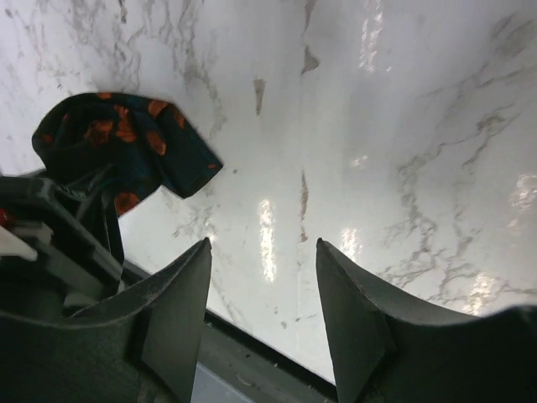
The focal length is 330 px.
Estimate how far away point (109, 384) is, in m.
0.06
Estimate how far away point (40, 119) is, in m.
0.36
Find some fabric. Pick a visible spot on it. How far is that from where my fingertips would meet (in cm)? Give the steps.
Where the fingertips would meet: pixel (262, 248), depth ≈ 14.9 cm
Fabric: pixel (140, 136), depth ≈ 24.2 cm
Ahead = object depth − fingertip depth = 24.2 − 14.9 = 9.3 cm
Right of the fingertips ≈ -9.2 cm
Down from the fingertips ≈ -6.9 cm
Distance = √(ahead² + right² + down²) = √(9.3² + (-9.2)² + (-6.9)²) = 14.8 cm
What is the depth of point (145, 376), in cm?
7.0
